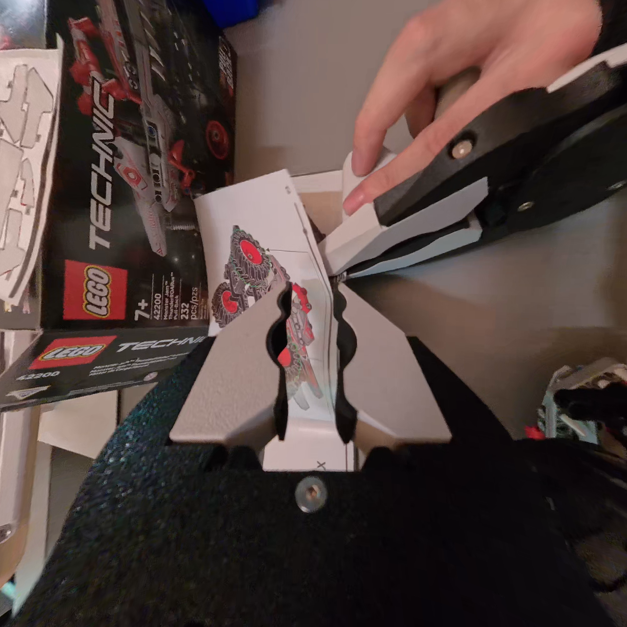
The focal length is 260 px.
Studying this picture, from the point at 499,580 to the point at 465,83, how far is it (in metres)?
0.164

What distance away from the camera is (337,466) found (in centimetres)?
20.7

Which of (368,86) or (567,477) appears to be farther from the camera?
(368,86)

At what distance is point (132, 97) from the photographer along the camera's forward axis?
157 millimetres

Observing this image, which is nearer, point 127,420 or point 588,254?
point 127,420

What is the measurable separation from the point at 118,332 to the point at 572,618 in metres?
0.197

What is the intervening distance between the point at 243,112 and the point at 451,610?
0.329 metres

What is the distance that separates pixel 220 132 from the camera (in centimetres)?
23.2

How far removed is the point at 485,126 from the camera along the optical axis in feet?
0.275

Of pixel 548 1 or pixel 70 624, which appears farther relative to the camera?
pixel 548 1

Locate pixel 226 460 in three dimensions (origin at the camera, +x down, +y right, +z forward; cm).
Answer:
(3.5, -2.1, 6.3)

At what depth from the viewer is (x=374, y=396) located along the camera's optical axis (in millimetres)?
74

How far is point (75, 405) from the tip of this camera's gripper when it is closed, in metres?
0.358

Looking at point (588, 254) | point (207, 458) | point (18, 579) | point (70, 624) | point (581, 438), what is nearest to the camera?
point (70, 624)

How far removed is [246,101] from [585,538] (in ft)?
1.148

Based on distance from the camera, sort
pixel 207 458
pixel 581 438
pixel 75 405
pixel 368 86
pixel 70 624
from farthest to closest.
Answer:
pixel 75 405
pixel 368 86
pixel 581 438
pixel 207 458
pixel 70 624

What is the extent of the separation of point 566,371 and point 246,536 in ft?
0.616

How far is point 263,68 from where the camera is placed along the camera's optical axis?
245 mm

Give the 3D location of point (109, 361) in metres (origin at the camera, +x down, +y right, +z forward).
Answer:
(0.032, -0.138, 0.178)

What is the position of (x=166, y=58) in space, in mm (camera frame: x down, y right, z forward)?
(-173, -100, 179)

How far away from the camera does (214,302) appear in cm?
21.8

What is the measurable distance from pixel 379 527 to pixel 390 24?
315 millimetres

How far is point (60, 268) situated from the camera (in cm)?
12.7

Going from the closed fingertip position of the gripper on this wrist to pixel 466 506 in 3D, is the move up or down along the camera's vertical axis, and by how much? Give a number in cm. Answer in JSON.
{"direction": "down", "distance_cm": 5.0}

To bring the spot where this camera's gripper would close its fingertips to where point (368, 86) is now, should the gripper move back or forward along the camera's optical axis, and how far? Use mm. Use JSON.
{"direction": "forward", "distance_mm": 60}

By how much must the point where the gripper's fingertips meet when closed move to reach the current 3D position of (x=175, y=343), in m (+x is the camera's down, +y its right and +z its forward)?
(0.039, -0.112, 0.061)

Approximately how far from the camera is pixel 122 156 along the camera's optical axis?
6.00 inches
